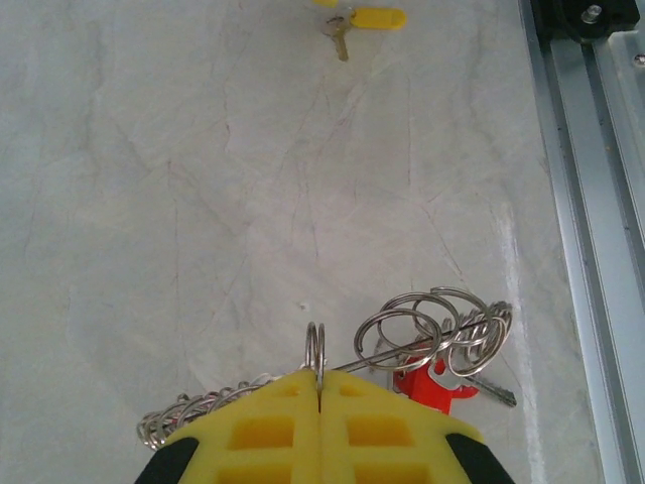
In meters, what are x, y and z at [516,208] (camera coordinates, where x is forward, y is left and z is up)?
(0.263, -0.133, 0.023)

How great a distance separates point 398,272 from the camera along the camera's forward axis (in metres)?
0.256

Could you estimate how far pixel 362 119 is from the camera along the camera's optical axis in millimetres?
304

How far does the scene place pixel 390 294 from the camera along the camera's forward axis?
25.2 centimetres

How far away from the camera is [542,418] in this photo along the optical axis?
21.6cm

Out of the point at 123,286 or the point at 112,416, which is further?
the point at 123,286

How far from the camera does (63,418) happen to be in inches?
9.78

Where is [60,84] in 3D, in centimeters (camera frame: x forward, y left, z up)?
(36.0, 23.5, 14.6)

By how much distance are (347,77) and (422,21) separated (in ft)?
0.278

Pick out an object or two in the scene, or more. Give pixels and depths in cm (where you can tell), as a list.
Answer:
- aluminium rail [590,252]: 24.6 cm
- keyring [315,348]
- red tag [431,387]: 21.9 cm

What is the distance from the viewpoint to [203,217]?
0.289 meters

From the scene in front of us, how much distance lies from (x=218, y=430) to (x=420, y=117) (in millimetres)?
281

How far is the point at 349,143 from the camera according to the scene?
0.976 ft

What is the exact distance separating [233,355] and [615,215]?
261 mm

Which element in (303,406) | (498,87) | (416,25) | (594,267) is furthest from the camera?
(416,25)

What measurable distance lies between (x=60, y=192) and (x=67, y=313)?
103 mm

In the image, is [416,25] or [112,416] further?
[416,25]

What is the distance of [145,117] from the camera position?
33.2 centimetres
